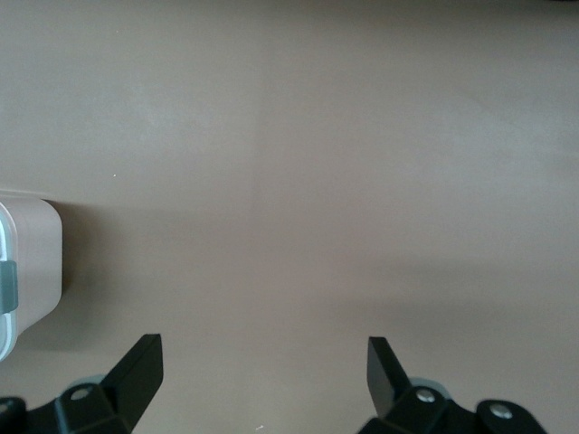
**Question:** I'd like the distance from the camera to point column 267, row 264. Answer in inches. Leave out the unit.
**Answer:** 22.8

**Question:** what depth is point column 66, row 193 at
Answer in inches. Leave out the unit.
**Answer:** 22.2

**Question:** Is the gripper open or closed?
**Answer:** The gripper is open, with a wide gap between its two black fingers.

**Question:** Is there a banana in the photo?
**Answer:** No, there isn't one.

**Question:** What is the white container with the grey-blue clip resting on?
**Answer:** It is resting on a plain, light greyish surface.

